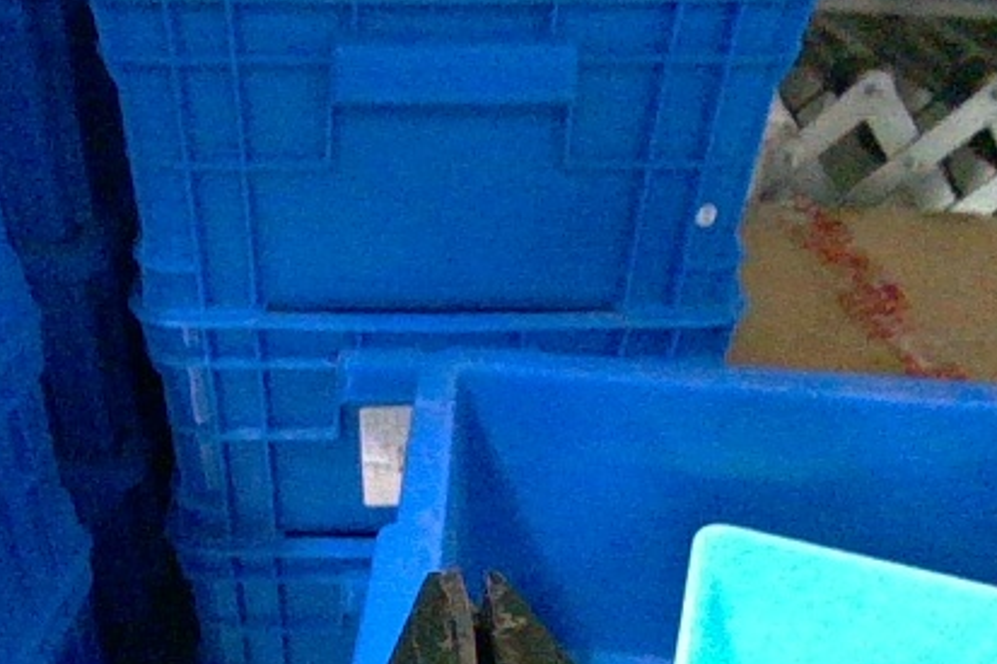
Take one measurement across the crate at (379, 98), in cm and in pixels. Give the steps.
Physical size ≈ 29.5 cm
Endpoints: (120, 96), (770, 103)
Apparent size = √((770 − 120)² + (103 − 96)²) = 650 px
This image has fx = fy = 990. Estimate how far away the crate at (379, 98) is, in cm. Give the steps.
Depth = focal length × physical size / apparent size = 990 × 29.5 / 650 = 44.9 cm
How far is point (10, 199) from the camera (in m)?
0.503
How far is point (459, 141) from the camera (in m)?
0.450
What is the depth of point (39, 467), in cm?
51.7
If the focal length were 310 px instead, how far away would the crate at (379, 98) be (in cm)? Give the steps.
Depth = focal length × physical size / apparent size = 310 × 29.5 / 650 = 14.1 cm
